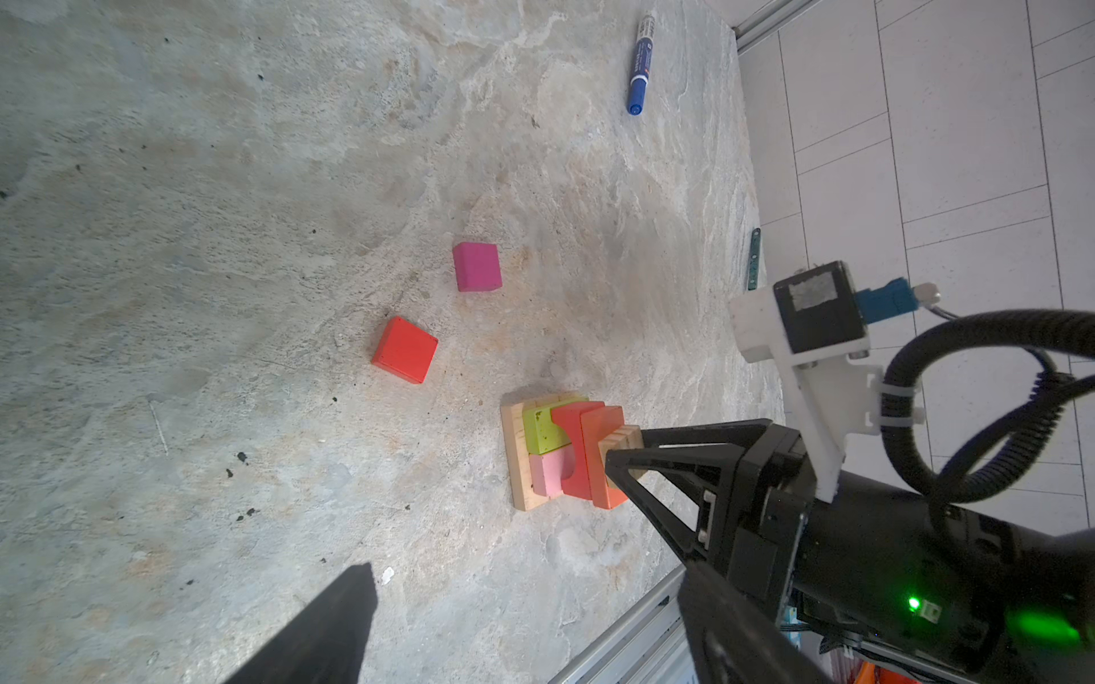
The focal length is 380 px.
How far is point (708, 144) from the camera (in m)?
0.568
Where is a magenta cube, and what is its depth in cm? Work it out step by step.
Location: (477, 266)
Edges: (455, 269), (499, 263)
Size in the image = sqrt((499 - 455)**2 + (269 - 263)**2) = 44 px
True size ~ 3.3 cm
Depth = focal length * true size / size in the image = 380 * 3.3 / 44 = 28.5 cm
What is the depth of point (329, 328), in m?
0.223
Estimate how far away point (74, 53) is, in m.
0.168
